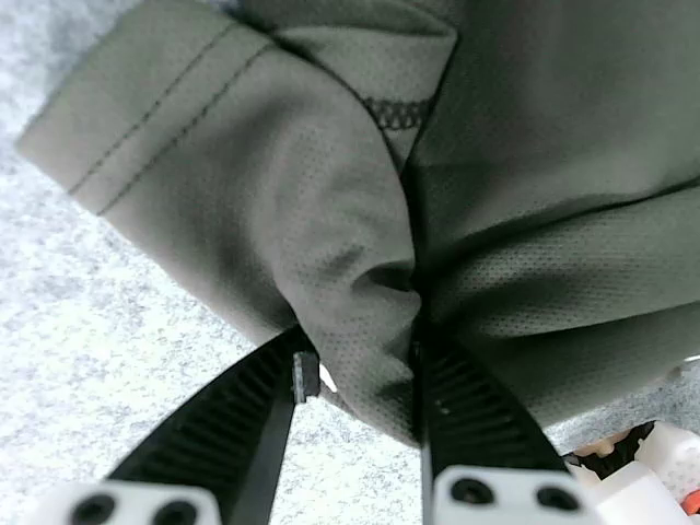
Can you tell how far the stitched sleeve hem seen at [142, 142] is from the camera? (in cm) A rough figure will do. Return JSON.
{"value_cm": 10}
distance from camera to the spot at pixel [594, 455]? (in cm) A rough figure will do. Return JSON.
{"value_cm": 24}
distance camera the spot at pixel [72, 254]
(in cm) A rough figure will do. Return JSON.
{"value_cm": 13}
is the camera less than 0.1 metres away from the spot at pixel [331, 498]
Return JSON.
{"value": false}
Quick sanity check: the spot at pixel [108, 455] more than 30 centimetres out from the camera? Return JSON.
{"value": false}
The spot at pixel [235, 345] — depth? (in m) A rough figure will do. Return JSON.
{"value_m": 0.15}
